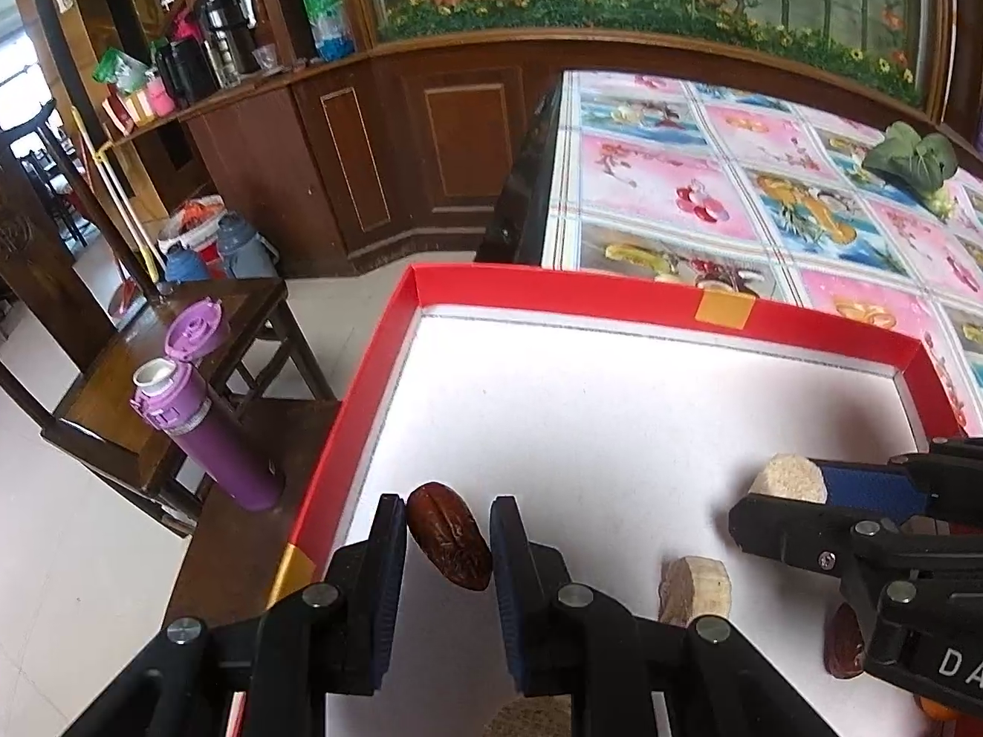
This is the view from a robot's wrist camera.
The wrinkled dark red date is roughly 1.6 centimetres across.
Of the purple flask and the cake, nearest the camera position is the cake.
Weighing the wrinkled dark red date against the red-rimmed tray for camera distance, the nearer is the wrinkled dark red date.
